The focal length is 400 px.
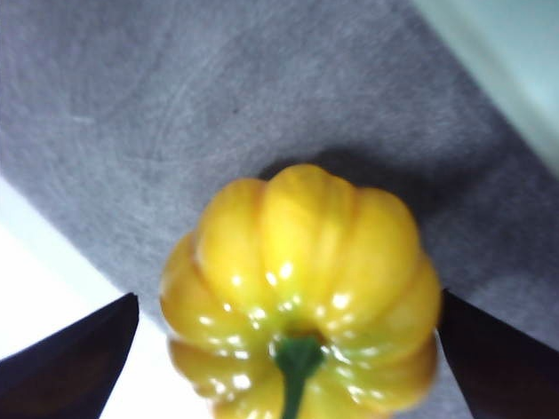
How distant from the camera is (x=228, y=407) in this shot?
0.104 m

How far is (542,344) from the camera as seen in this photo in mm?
87

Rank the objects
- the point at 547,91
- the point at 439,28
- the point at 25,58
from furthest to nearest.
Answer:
the point at 25,58 → the point at 439,28 → the point at 547,91

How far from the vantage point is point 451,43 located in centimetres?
12.3

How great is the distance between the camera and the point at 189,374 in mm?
105

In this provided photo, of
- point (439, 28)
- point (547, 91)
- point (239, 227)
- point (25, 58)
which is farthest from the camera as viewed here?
point (25, 58)

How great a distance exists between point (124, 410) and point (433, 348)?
14.6 cm

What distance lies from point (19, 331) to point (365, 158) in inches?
6.61

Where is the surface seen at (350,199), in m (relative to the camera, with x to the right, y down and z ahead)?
(0.019, -0.003, 0.106)

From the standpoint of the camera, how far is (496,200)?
13.4 centimetres

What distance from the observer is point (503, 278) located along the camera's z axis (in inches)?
5.55

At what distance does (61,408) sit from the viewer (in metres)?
0.089

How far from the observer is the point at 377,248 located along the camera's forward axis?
9.7 cm

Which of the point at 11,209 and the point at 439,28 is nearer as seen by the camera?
the point at 439,28

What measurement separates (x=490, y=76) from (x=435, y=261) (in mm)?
74

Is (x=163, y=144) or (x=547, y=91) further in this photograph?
(x=163, y=144)

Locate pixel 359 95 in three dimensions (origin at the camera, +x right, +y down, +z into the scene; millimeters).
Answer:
(26, -38, 131)

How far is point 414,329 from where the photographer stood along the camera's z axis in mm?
97

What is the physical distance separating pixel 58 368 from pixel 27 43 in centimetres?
11.7

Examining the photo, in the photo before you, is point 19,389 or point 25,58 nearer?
point 19,389

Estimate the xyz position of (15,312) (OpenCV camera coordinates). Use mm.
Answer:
(-115, 45, 178)

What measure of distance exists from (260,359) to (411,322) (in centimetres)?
3.8

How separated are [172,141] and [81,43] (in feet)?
0.148
